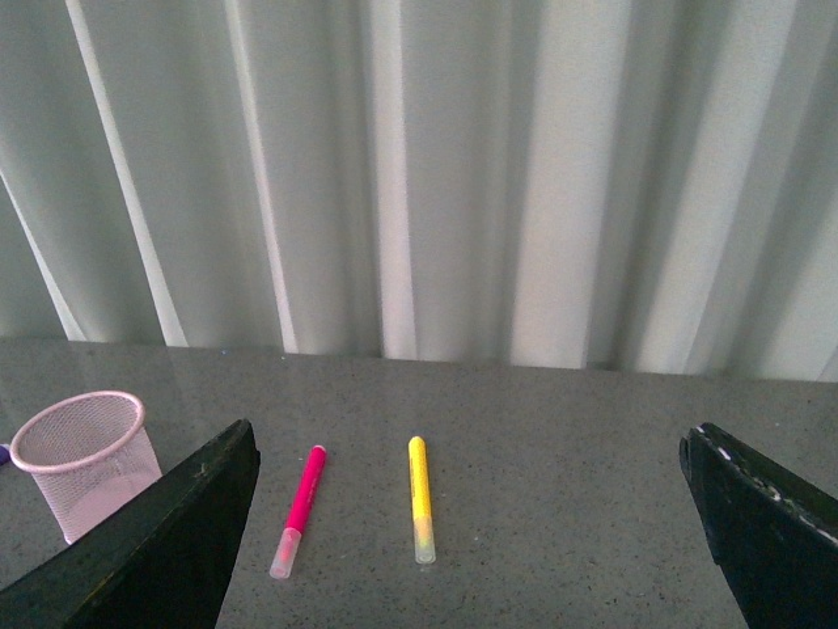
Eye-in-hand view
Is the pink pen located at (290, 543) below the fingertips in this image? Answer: Yes.
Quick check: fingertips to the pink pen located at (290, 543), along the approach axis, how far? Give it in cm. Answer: 19.1 centimetres.
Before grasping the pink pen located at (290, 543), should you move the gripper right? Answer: No.
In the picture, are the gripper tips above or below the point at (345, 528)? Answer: Above.
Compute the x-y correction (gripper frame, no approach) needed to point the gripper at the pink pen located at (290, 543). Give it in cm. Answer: Left: 11.1 centimetres, down: 28.7 centimetres.
